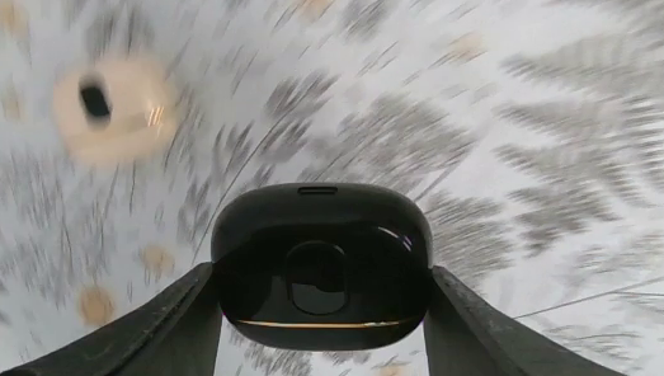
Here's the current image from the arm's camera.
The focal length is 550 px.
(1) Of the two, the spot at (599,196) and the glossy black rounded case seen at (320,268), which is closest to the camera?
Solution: the glossy black rounded case seen at (320,268)
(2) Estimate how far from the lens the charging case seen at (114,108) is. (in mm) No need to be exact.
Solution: roughly 230 millimetres
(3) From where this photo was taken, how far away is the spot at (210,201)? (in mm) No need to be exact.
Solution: roughly 259 millimetres
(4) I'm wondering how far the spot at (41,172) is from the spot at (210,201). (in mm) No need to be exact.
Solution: roughly 86 millimetres
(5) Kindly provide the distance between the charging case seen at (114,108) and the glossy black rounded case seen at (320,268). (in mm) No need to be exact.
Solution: roughly 146 millimetres
